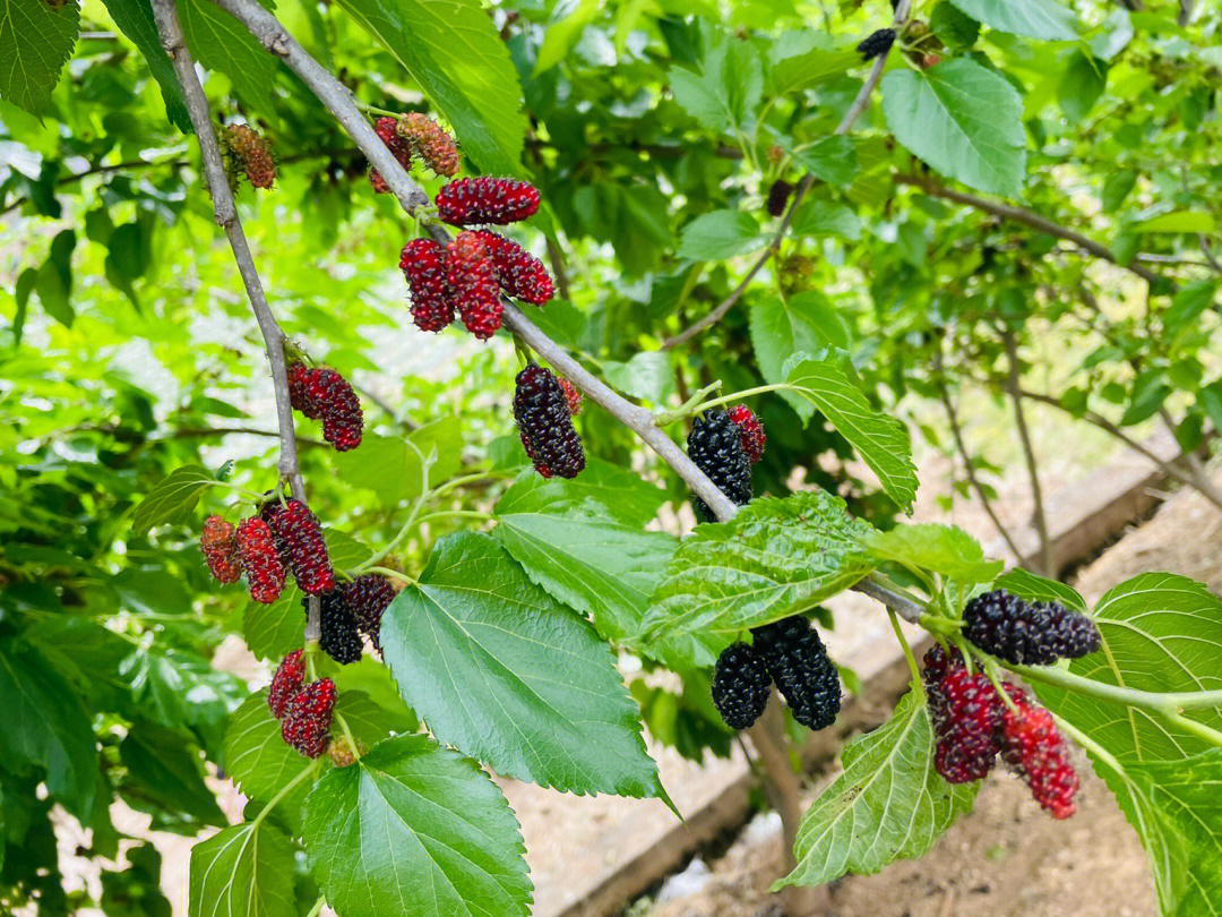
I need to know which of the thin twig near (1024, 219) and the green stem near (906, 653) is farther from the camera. The thin twig
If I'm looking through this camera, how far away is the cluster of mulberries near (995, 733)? 10 inches
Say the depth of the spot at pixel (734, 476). 11 inches
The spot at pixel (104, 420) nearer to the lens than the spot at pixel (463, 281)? No
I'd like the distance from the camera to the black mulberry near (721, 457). 11 inches
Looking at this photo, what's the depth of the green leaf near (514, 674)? 11 inches
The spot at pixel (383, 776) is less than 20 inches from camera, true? Yes
